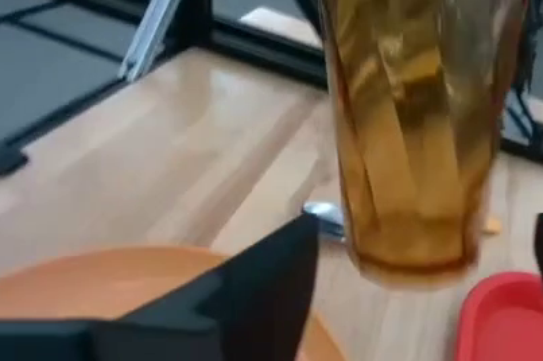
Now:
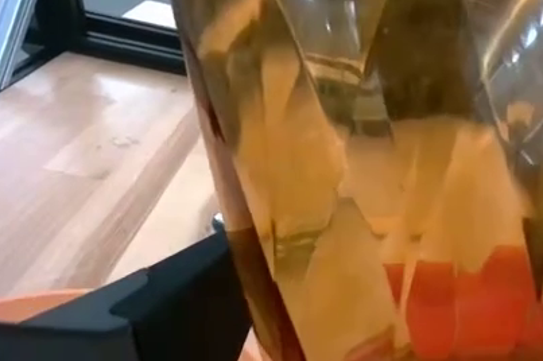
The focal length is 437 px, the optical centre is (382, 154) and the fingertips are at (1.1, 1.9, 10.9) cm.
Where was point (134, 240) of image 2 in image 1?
[235, 215]
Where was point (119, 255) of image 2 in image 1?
[222, 225]
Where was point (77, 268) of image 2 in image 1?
[189, 232]
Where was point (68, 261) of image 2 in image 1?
[182, 225]
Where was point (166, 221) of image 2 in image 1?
[261, 202]
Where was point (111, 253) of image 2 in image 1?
[216, 223]
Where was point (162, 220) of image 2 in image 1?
[258, 200]
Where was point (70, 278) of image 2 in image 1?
[183, 238]
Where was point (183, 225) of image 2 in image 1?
[276, 210]
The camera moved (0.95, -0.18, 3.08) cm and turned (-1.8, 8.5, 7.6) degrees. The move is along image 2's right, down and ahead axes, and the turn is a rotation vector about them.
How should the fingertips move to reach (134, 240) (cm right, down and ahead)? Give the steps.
In image 1: (235, 215)
Lens distortion: small
Without the rotation = (235, 215) rotated by (1.8, -8.5, -7.6) degrees = (169, 229)
Parallax in x = 169 − 134 = 35 px
Pixels from centre = 169 − 382 = -213 px
Depth = (focal length × move right − pixels from centre × move ahead) / parallax = (437 × 0.95 − (-213) × 3.08) / 35 = (415.15 − (-656.04)) / 35 = 1071.19 / 35 = 30.6 cm
Right of the camera ≈ -17.6 cm
Down from the camera ≈ 6.1 cm
Offset = (right, down, depth) − fingertips = (-17.6, 6.1, 30.6) − (1.1, 1.9, 10.9) = (-18.7, 4.2, 19.7) cm
Between the fingers? no
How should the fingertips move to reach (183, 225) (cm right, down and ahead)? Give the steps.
In image 1: (276, 210)
Lens distortion: small
Without the rotation = (276, 210) rotated by (1.8, -8.5, -7.6) degrees = (213, 217)
Parallax in x = 213 − 183 = 30 px
Pixels from centre = 213 − 382 = -169 px
Depth = (focal length × move right − pixels from centre × move ahead) / parallax = (437 × 0.95 − (-169) × 3.08) / 30 = (415.15 − (-520.52)) / 30 = 935.67 / 30 = 31.2 cm
Right of the camera = (x − centre x) × depth / focal length = (183 − 382) × 31.2 / 437 = -14.2 cm
Down from the camera = (y − centre y) × depth / focal length = (225 − 154) × 31.2 / 437 = 5.1 cm
Offset = (right, down, depth) − fingertips = (-14.2, 5.1, 31.2) − (1.1, 1.9, 10.9) = (-15.3, 3.2, 20.3) cm
Between the fingers? no
